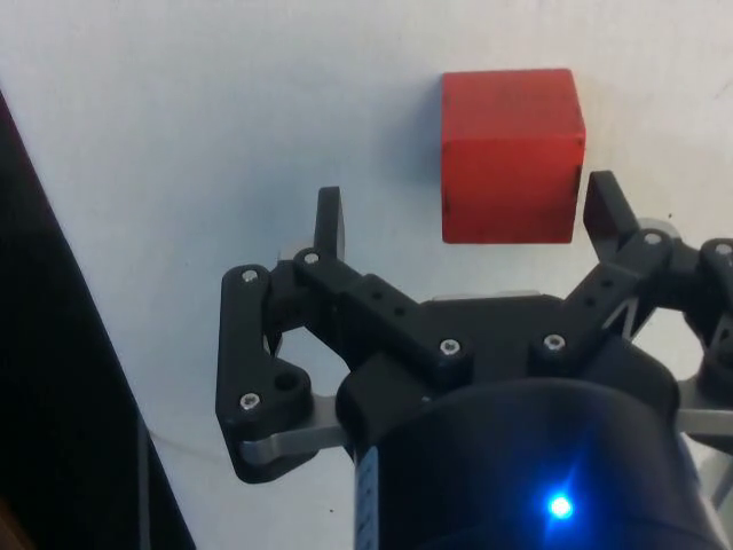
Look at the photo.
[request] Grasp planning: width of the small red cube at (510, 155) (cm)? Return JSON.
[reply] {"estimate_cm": 4.9}
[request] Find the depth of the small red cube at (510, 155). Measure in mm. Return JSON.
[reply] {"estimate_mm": 247}
